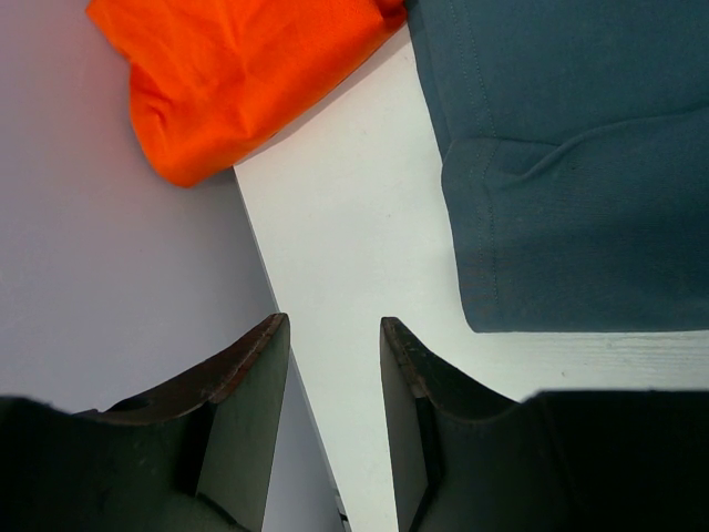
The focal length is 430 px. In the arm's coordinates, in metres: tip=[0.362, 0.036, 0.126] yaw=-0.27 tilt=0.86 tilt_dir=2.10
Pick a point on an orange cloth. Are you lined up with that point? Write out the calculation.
Orange cloth: pixel (225, 71)
Going straight down, the gripper lands at: (460, 261)
Offset right in the image ≈ -0.175 m
Offset up in the image ≈ 0.099 m
Image right, in the arm's axes = (cos(yaw), sin(yaw)) = (cos(-0.27), sin(-0.27)) = (0.964, -0.267)
Image up, in the arm's axes = (-sin(yaw), cos(yaw)) = (0.267, 0.964)
Move = offset right · image right + offset up · image up = -0.175 · (0.964, -0.267) + 0.099 · (0.267, 0.964) = (-0.142, 0.142) m
Target = tip + move = (0.362, 0.036) + (-0.142, 0.142) = (0.220, 0.178) m
Distance to move = √((-0.142)² + 0.142²) = 0.201 m
Lined up (within 0.02 m)? 0.201 ≥ 0.02, so no
